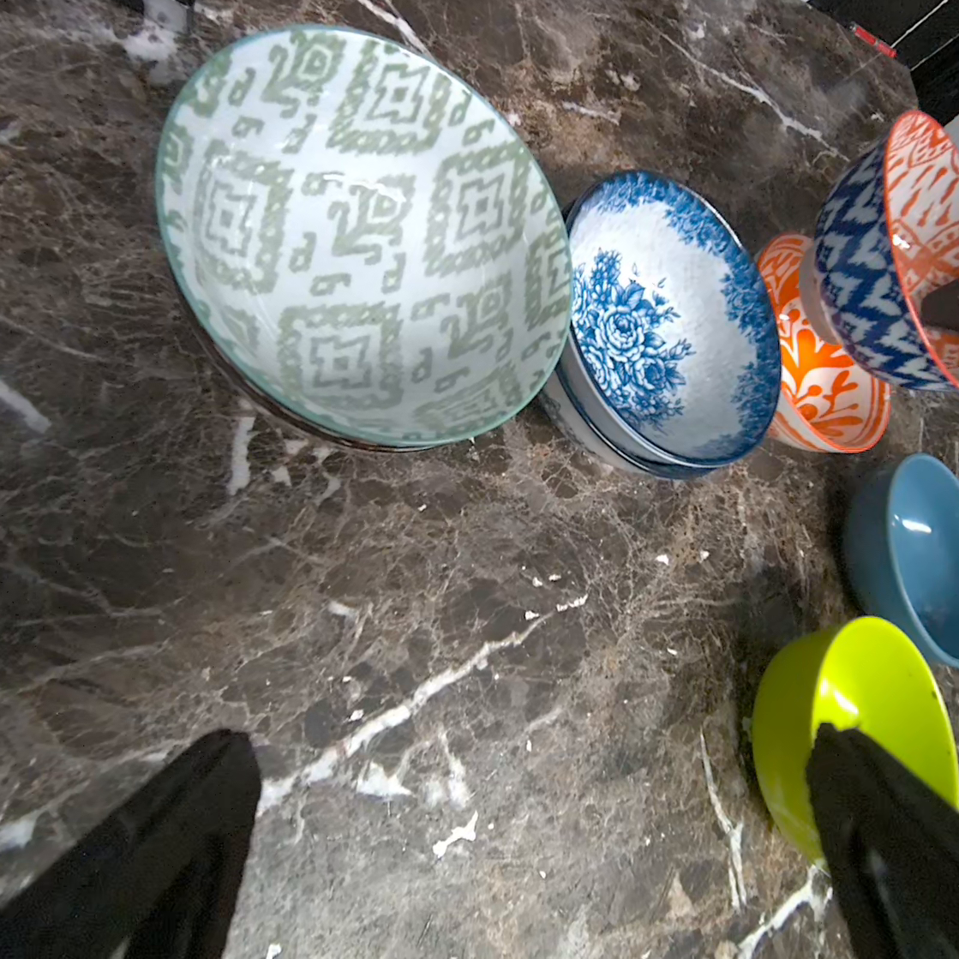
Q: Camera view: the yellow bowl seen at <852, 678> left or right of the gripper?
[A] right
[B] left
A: A
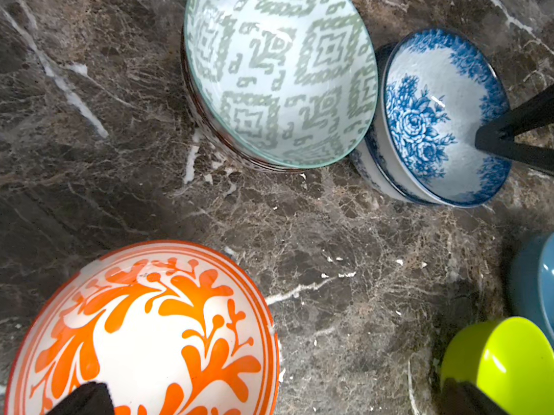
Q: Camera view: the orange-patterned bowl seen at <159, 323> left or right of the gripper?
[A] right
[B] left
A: B
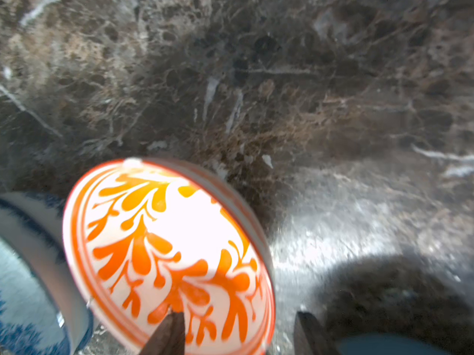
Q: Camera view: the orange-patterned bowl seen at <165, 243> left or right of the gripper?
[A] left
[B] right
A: A
